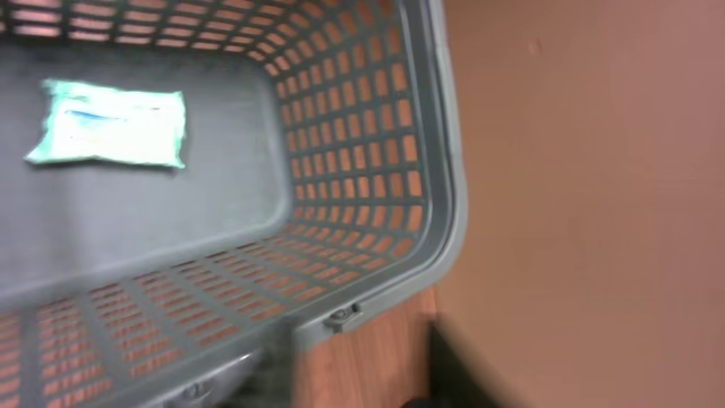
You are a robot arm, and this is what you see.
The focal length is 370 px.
Estimate how far from the lens the spot at pixel (384,133) is.

38.8 centimeters.

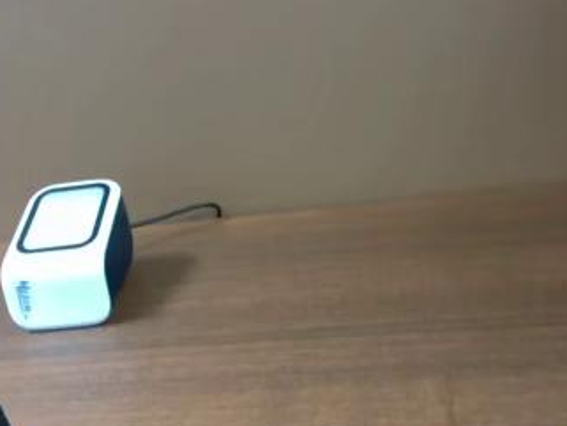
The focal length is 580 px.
Estimate how far from the lens the spot at pixel (158,6) is.

55.0 centimeters.

